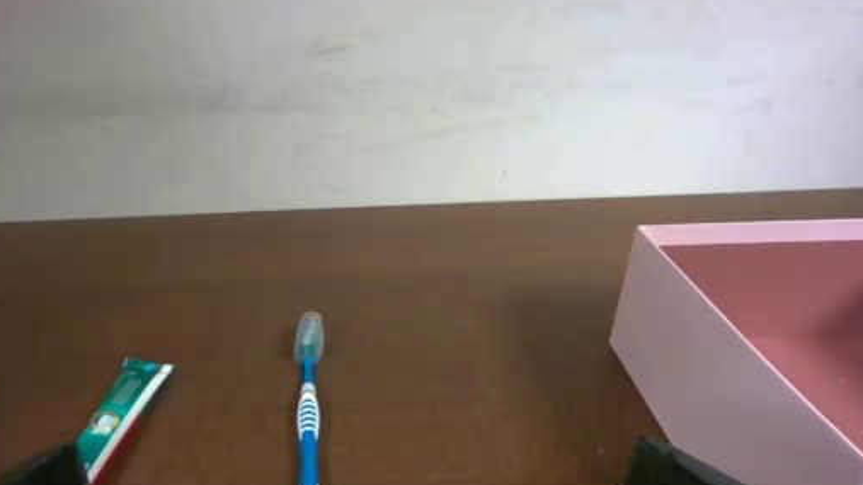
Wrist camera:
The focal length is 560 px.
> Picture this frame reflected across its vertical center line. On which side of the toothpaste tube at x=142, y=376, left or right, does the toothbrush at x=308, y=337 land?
left
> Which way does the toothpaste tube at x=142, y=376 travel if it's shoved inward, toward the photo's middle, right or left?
right
